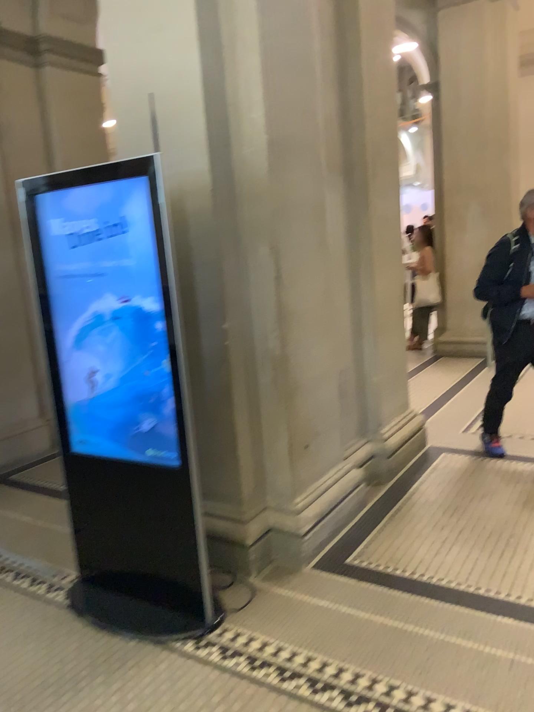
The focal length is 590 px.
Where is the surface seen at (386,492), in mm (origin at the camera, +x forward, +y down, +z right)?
(3436, 801, 686)

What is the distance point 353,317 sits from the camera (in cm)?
356

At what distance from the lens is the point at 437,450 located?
4.06 meters

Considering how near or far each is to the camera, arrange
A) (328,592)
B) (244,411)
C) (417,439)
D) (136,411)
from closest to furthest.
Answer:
(136,411) → (328,592) → (244,411) → (417,439)

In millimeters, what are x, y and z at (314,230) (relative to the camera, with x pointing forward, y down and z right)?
(2957, -613, 230)

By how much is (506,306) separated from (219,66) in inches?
80.5

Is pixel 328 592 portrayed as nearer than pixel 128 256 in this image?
No

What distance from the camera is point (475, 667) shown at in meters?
2.04

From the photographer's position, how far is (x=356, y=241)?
11.5ft

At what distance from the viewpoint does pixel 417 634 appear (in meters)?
2.22

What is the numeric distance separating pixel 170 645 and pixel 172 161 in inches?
77.2

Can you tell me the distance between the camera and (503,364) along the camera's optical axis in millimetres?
3512

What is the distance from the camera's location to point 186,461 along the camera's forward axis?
2307 millimetres

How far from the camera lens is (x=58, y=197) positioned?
2361mm

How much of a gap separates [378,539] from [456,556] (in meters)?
0.38

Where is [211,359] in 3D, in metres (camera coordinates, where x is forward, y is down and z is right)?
(2.69, 0.02, -0.26)

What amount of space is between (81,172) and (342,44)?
1.78m

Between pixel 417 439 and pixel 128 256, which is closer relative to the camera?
pixel 128 256

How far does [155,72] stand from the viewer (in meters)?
2.54

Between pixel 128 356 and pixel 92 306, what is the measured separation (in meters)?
0.26

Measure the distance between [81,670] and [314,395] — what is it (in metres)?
1.55

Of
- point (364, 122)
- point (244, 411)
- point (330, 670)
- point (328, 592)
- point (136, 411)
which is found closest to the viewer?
point (330, 670)

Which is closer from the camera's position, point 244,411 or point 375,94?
point 244,411
